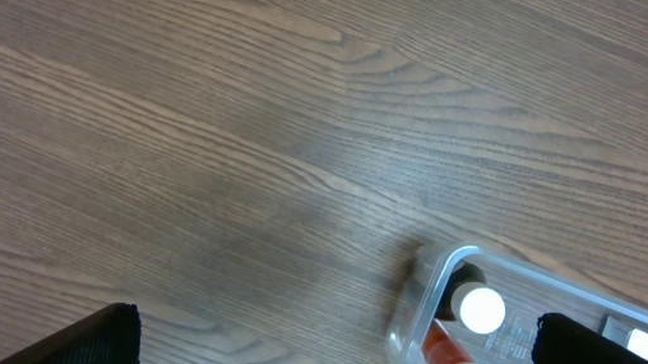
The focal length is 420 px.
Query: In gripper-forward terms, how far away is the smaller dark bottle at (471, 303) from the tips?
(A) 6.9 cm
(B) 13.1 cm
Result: (B) 13.1 cm
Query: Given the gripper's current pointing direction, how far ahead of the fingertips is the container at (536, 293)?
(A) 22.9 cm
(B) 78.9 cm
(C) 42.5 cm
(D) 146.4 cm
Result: (A) 22.9 cm
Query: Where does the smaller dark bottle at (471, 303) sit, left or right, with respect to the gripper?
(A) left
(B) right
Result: (B) right
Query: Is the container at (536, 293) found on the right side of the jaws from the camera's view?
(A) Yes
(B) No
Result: (A) Yes
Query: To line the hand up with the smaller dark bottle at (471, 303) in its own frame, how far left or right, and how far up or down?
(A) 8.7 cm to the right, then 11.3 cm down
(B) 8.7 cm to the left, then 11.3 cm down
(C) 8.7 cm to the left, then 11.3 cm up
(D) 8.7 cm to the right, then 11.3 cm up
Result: (A) 8.7 cm to the right, then 11.3 cm down
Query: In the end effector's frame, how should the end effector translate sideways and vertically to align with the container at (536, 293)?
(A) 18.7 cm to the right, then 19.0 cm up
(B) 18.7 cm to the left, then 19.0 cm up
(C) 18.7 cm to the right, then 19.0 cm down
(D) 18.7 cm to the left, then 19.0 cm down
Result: (C) 18.7 cm to the right, then 19.0 cm down
